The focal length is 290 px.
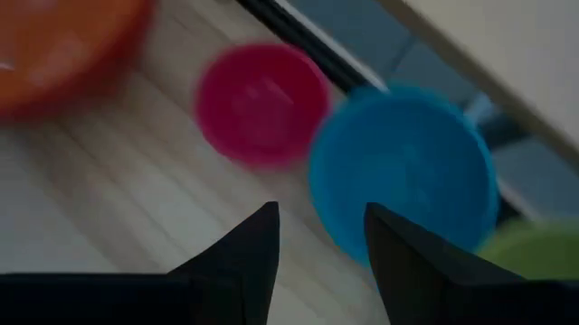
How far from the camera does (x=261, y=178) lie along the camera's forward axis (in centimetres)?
28.3

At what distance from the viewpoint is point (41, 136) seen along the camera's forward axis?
0.910 ft

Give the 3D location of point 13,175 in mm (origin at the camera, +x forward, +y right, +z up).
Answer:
(268, -256, -11)

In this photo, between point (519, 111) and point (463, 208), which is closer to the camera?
point (463, 208)

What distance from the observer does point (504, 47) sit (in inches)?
11.51

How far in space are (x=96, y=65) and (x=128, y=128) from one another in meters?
0.100

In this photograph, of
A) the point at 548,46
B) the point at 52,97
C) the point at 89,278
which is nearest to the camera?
the point at 89,278

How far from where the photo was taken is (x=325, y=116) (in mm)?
240

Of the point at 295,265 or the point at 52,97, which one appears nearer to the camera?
the point at 52,97

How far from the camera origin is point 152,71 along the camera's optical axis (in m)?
0.300

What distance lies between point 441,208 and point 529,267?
0.069m

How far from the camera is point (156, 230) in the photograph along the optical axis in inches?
10.46

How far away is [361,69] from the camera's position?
1.003ft

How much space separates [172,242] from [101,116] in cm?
14.3

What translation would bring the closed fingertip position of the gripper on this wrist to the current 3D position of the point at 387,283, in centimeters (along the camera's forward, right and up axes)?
(-2.4, 1.7, -1.6)

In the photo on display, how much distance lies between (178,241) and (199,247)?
0.78 inches

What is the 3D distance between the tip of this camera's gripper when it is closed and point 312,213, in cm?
17.2

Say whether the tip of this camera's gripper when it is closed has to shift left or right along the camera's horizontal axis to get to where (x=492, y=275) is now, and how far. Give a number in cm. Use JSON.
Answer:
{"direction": "right", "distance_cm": 2.9}

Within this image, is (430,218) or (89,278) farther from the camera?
(430,218)

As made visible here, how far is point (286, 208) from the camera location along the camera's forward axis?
0.278 metres

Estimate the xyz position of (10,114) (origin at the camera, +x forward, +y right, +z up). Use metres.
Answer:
(0.186, -0.180, 0.032)

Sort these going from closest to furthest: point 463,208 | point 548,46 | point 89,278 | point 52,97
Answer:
point 89,278 → point 52,97 → point 463,208 → point 548,46

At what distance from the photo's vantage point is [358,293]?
10.43 inches

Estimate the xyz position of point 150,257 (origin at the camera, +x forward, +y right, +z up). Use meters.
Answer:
(0.260, -0.126, -0.084)

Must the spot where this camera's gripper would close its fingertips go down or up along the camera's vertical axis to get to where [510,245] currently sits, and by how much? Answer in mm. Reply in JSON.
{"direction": "down", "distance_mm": 40}

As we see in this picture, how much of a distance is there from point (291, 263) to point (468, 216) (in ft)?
0.498

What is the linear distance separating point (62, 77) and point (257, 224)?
18.4 cm
